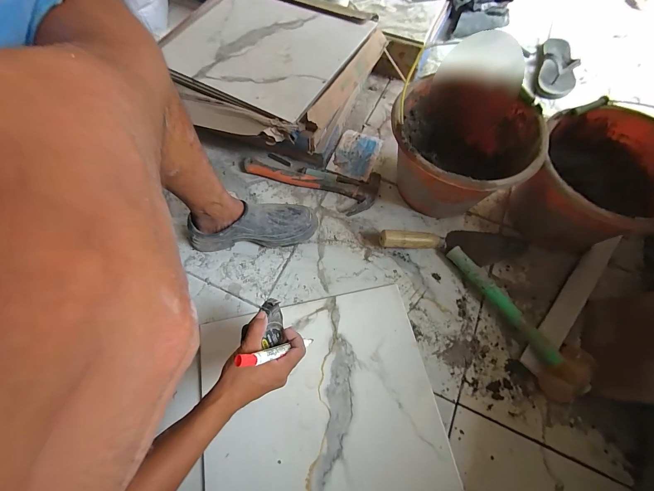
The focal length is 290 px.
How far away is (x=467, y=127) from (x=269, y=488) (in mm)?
815

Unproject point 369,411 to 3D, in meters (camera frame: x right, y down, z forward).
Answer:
(0.074, 0.290, 0.511)

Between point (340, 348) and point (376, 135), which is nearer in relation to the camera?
point (340, 348)

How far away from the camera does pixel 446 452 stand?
0.484 meters

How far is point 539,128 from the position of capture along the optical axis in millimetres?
533

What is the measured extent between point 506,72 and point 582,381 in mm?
575

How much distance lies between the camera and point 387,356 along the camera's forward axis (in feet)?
1.786

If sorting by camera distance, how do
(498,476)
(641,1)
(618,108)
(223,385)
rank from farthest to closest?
(641,1) → (618,108) → (498,476) → (223,385)

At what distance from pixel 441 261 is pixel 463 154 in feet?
0.901

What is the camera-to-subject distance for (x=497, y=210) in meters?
0.720

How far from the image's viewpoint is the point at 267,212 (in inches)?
23.69

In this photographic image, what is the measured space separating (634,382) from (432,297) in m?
0.318

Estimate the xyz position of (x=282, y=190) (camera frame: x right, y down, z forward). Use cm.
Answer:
(-10.8, -13.5, 71.2)

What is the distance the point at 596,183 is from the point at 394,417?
0.630 m

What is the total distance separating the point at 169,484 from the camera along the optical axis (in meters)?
0.318

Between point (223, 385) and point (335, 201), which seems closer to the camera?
point (223, 385)

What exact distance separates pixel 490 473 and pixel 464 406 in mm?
102

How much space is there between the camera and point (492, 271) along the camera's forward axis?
0.635 m

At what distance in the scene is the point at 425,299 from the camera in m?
0.603

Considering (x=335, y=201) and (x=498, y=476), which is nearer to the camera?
(x=498, y=476)

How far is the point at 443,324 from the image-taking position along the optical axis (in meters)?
0.583

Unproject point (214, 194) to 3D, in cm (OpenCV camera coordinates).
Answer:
(-20.0, -9.0, 51.6)

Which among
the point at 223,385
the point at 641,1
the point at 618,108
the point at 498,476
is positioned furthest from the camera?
the point at 641,1
